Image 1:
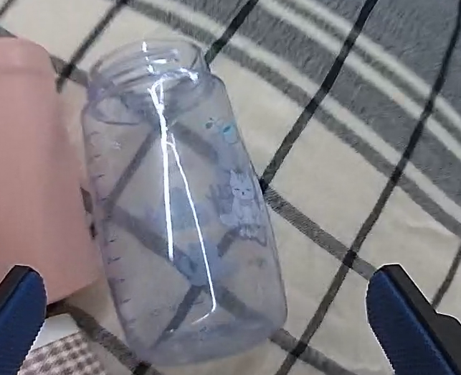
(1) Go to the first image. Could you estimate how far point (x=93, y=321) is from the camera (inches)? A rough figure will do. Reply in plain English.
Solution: Roughly 8 in.
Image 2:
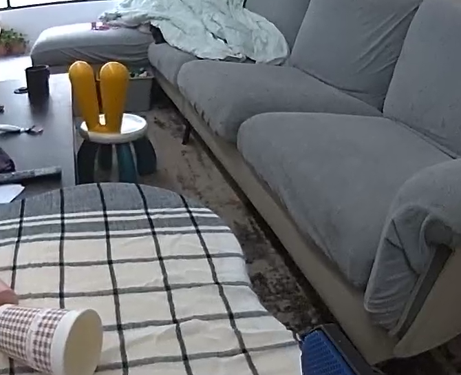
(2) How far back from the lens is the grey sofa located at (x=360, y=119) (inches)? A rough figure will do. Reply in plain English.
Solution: Around 54 in.
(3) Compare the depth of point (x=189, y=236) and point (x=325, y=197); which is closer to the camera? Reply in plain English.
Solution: Point (x=189, y=236), I think.
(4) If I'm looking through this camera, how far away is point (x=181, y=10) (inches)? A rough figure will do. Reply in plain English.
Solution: Roughly 96 in.
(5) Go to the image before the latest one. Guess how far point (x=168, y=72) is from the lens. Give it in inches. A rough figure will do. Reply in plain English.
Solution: Estimated at 7 in.
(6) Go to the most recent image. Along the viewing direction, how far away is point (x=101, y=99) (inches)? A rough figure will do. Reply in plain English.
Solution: Roughly 57 in from the viewpoint.
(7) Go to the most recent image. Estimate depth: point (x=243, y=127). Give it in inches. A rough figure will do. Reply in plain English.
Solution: Estimated at 52 in.
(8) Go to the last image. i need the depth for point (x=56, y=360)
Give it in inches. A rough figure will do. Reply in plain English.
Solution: Looks like 12 in.
